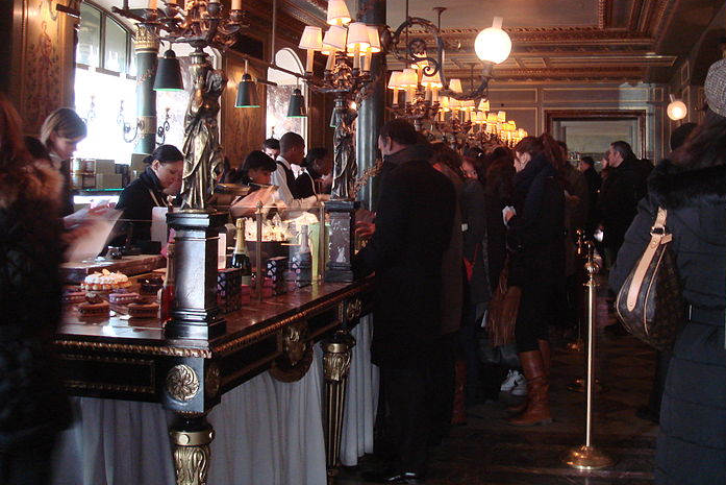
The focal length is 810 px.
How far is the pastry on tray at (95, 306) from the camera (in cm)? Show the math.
Edges: (78, 305), (109, 305)
True size ≈ 10.7 cm
Apparent size = 109 − 78 = 31 px
Distance from the camera = focal length × true size / apparent size = 810 × 10.7 / 31 = 279.6 cm
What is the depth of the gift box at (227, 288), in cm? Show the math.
Edges: (229, 267), (229, 313)
True size ≈ 16.1 cm
Apparent size = 313 − 267 = 46 px
Distance from the camera = focal length × true size / apparent size = 810 × 16.1 / 46 = 283.5 cm
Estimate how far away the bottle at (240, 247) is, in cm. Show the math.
Edges: (237, 219), (244, 284)
True size ≈ 25.4 cm
Apparent size = √((244 − 237)² + (284 − 219)²) = 65 px
Distance from the camera = focal length × true size / apparent size = 810 × 25.4 / 65 = 316.5 cm
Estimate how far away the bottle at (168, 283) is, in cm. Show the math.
Edges: (171, 239), (164, 326)
True size ≈ 27.6 cm
Apparent size = √((171 − 164)² + (326 − 239)²) = 87 px
Distance from the camera = focal length × true size / apparent size = 810 × 27.6 / 87 = 257.0 cm
